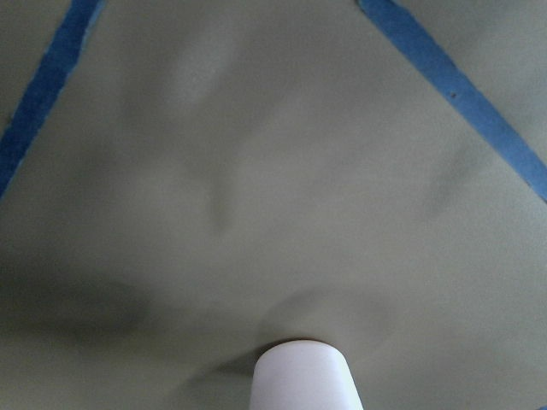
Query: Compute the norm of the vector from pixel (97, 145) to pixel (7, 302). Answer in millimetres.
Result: About 115 millimetres.
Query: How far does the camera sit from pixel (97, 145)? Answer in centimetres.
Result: Roughly 15.1 centimetres from the viewpoint.
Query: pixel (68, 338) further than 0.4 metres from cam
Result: nope
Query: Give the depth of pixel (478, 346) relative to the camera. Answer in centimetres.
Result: About 25.3 centimetres.
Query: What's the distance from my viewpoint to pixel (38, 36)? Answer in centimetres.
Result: Pixel (38, 36) sits about 12.6 centimetres away.
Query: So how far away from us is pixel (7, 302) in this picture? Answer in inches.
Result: Somewhere near 8.0 inches.
